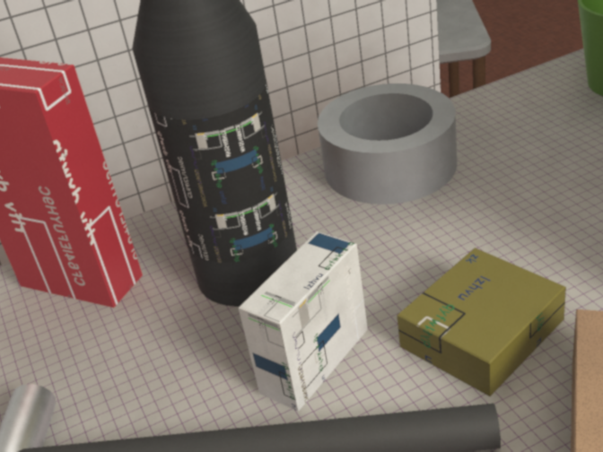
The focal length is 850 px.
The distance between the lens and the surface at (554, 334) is 53.0 centimetres.
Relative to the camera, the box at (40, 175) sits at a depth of 55.5 centimetres.
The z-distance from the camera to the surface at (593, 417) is 41.8 centimetres.
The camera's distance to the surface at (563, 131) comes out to 71.7 centimetres.
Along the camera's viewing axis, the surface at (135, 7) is 99.0 centimetres out.
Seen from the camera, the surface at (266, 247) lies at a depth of 57.1 centimetres.
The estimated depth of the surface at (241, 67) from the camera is 49.9 centimetres.
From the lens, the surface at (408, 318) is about 51.8 centimetres away.
